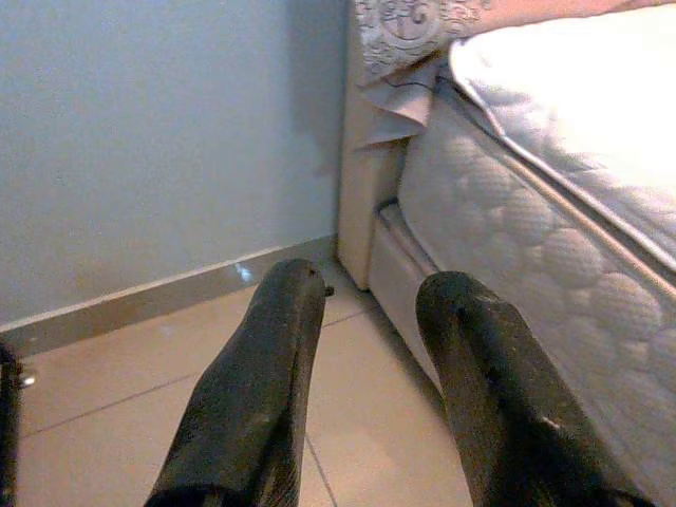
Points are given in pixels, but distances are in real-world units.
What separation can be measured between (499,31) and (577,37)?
114 millimetres

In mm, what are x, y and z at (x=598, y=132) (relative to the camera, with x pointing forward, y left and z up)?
(457, -277, 126)

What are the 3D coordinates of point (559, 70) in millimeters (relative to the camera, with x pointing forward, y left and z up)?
(518, -267, 219)

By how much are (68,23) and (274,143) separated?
34.5 centimetres

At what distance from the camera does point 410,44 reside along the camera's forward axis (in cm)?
52.5

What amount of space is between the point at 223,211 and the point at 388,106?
0.40 m

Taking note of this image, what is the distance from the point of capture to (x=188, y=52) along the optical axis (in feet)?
2.06

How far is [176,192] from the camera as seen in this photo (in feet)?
2.54

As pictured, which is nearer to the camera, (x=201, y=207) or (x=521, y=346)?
(x=521, y=346)

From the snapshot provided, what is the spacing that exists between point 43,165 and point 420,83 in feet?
1.86

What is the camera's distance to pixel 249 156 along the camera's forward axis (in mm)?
789

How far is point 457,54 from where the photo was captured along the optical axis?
54.1cm

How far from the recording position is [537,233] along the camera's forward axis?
1.650 ft

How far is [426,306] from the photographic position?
0.10 meters

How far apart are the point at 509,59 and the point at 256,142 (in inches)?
17.19

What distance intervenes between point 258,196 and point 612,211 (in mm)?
609

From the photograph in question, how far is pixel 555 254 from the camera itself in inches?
19.28

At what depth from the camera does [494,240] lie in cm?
56.2

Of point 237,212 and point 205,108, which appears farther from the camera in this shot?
point 237,212

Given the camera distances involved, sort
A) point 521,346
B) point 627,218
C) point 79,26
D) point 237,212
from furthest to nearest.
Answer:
point 237,212 > point 79,26 > point 627,218 > point 521,346

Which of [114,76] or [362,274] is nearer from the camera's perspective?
[114,76]

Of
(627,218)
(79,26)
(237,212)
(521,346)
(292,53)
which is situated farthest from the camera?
(237,212)

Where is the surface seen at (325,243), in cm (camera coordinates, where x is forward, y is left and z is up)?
(100.7, 2.9, 1.7)
